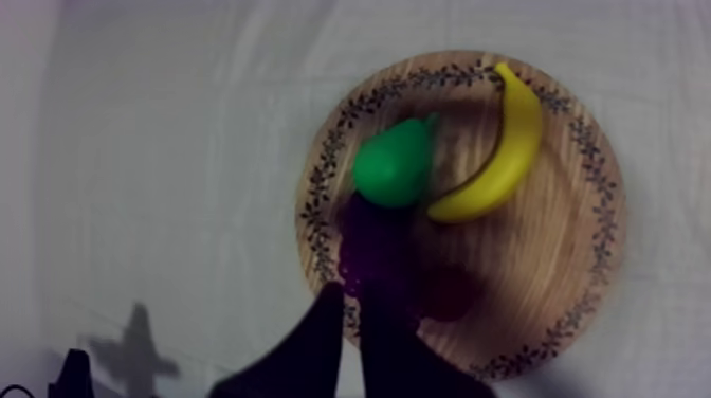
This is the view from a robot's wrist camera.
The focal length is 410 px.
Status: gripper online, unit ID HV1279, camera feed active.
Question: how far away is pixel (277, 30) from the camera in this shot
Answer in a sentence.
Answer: The depth is 16.6 inches.

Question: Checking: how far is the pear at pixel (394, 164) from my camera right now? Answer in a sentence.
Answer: The depth is 13.2 inches.

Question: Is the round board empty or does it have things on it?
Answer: The board has several pieces of fruit on it.

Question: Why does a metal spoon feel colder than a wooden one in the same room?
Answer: Metal conducts heat away from your hand faster than wood does.

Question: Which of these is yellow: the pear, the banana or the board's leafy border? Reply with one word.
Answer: Banana

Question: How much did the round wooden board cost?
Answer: Can't tell from the photo.

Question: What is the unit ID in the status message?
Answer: HV1279

